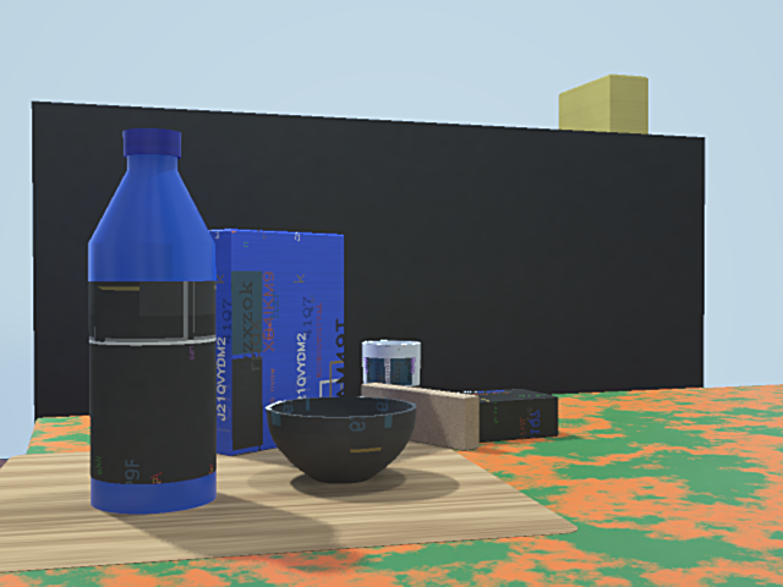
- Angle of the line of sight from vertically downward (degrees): 89°
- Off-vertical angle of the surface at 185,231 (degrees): 27°
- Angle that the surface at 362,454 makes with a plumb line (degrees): 32°
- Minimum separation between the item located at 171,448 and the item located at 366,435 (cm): 3.4 cm
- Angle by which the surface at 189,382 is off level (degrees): 90°
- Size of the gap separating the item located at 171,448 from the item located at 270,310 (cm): 8.5 cm
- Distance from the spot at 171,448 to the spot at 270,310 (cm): 18.5 cm
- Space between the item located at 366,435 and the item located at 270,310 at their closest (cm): 5.4 cm
